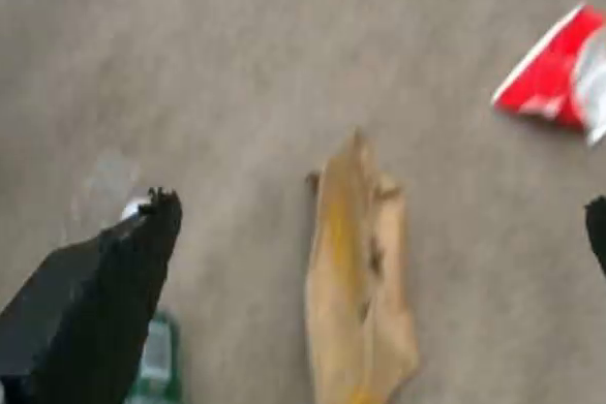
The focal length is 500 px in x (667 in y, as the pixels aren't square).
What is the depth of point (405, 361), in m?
0.389
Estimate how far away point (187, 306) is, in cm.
41.9
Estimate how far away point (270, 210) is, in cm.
45.7
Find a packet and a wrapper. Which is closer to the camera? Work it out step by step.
Packet: pixel (573, 72), depth ≈ 49.9 cm
Wrapper: pixel (360, 305), depth ≈ 36.9 cm
Depths: 36.9 < 49.9
Closer: wrapper
